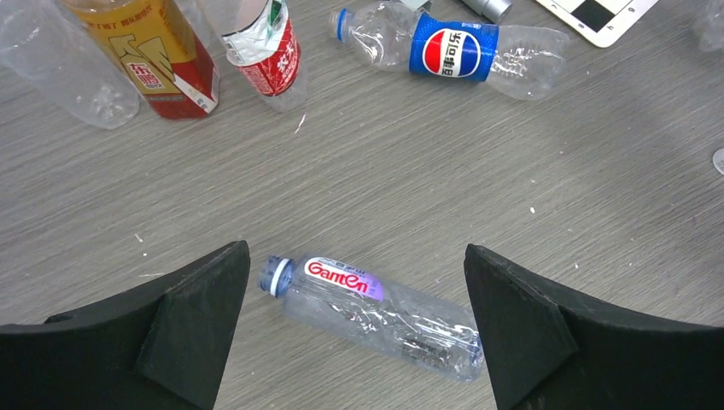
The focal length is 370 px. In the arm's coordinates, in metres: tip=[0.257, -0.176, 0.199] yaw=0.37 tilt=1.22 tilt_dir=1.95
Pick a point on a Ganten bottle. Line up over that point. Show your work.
Ganten bottle: at (376, 312)
Where the gripper would land: (357, 291)
Offset right in the image: about 0.014 m
Offset up in the image: about -0.015 m
Image right, in the arm's axes = (cos(yaw), sin(yaw)) = (cos(0.37), sin(0.37)) = (0.932, 0.362)
Image up, in the arm's axes = (-sin(yaw), cos(yaw)) = (-0.362, 0.932)
Move = offset right * image right + offset up * image up = 0.014 * (0.932, 0.362) + (-0.015) * (-0.362, 0.932) = (0.018, -0.009) m
New position = tip + move = (0.257, -0.176) + (0.018, -0.009) = (0.275, -0.185) m
Length of the move = sqrt(0.018^2 + (-0.009)^2) = 0.02012 m
Lined up before moving (within 0.02 m)? 0.02012 >= 0.02, so no
